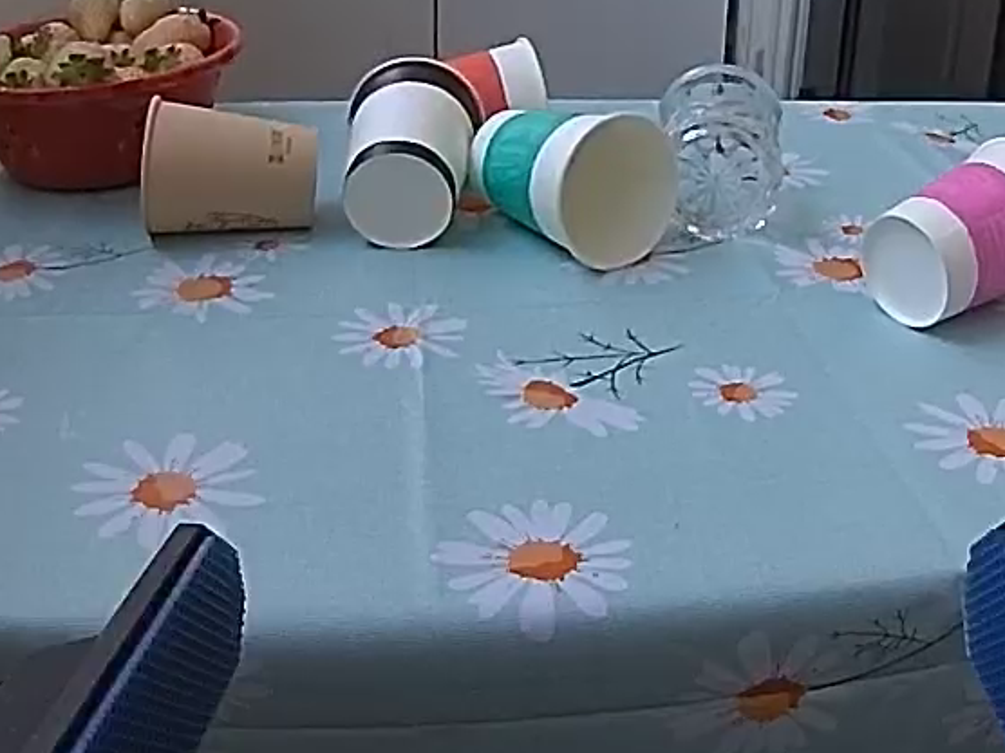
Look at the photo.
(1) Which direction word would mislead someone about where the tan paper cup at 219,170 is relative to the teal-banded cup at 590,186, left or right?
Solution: Right
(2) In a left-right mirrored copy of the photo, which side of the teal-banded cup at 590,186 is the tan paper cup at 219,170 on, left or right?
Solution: Right
